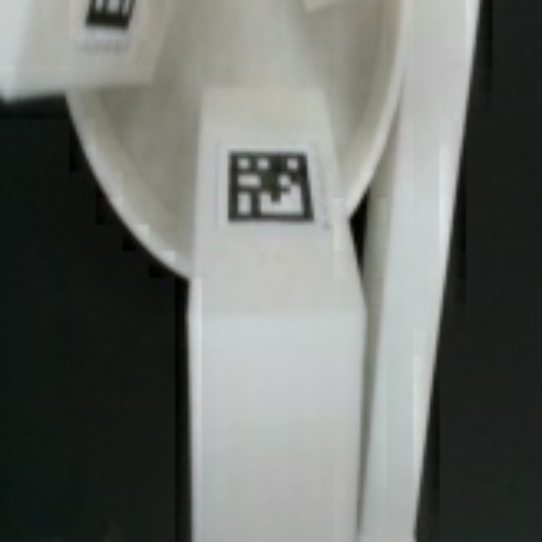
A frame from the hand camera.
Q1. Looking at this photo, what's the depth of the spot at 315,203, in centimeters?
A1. 12.4

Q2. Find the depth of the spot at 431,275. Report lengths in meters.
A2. 0.163

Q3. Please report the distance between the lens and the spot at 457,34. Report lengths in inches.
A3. 5.9

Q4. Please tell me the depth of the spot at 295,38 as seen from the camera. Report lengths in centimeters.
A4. 16.7

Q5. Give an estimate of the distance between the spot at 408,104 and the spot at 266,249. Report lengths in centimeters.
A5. 6.3

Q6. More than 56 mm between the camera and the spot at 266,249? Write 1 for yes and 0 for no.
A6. 1

